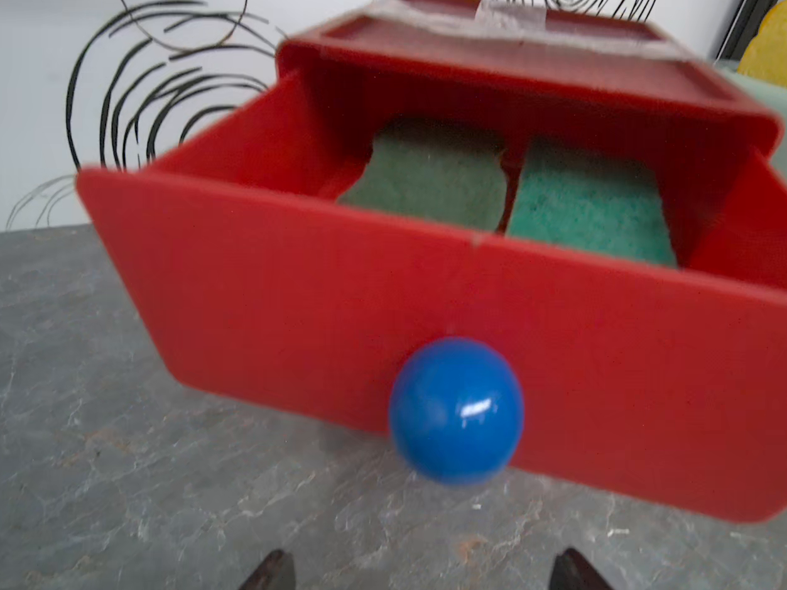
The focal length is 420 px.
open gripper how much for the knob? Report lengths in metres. Close to 0.030 meters.
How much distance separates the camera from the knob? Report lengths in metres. Depth: 0.086 meters.
